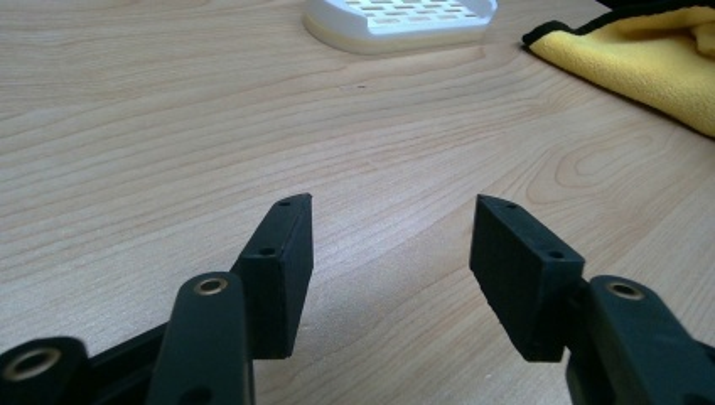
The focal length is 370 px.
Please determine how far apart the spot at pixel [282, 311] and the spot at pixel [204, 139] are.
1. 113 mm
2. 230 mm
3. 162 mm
1.
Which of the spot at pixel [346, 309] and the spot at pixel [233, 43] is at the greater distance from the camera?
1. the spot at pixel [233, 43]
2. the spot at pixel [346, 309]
1.
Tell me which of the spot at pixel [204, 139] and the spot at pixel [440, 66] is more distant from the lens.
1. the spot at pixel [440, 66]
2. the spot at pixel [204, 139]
1.
